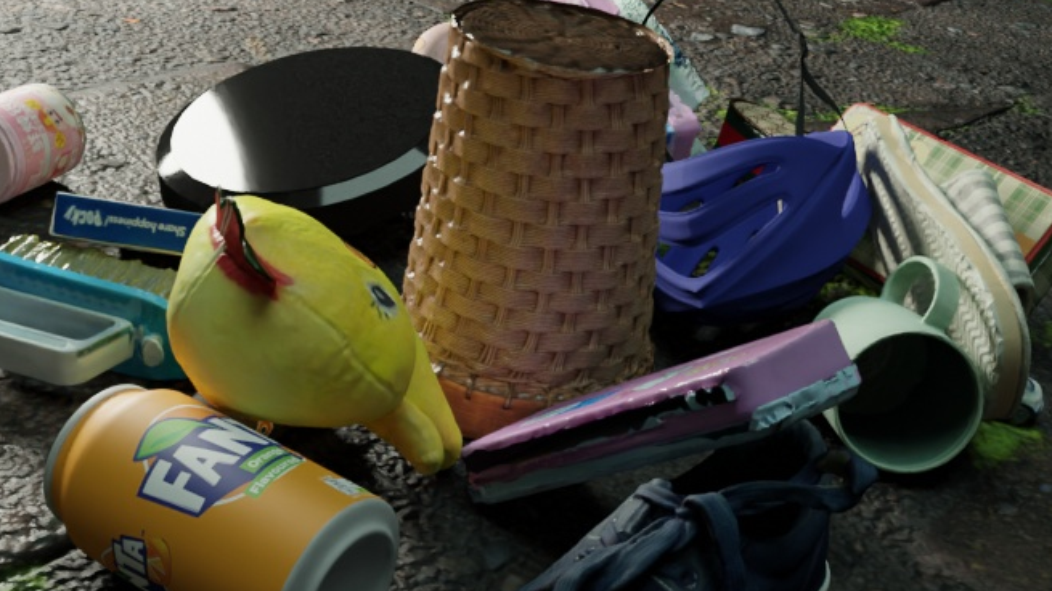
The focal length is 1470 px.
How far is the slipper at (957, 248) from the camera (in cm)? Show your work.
Edges: (842, 119), (1028, 384)
Real size across the line of sight ≈ 20.0 cm
Size in the image = √((1028 - 842)² + (384 - 119)²) = 324 px
Distance = focal length × real size / size in the image = 1470 × 20.0 / 324 = 90.7 cm
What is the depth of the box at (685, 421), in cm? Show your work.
Edges: (466, 479), (850, 358)
Real size across the line of sight ≈ 18.4 cm
Size in the image = √((850 - 466)² + (479 - 358)²) = 403 px
Distance = focal length × real size / size in the image = 1470 × 18.4 / 403 = 67.1 cm
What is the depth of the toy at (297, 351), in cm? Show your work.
Edges: (166, 323), (453, 412)
Real size across the line of sight ≈ 14.1 cm
Size in the image = √((453 - 166)² + (412 - 323)²) = 300 px
Distance = focal length × real size / size in the image = 1470 × 14.1 / 300 = 69.1 cm
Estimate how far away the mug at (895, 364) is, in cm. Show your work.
Edges: (909, 257), (907, 474)
Real size across the line of sight ≈ 12.4 cm
Size in the image = √((909 - 907)² + (474 - 257)²) = 217 px
Distance = focal length × real size / size in the image = 1470 × 12.4 / 217 = 84.0 cm
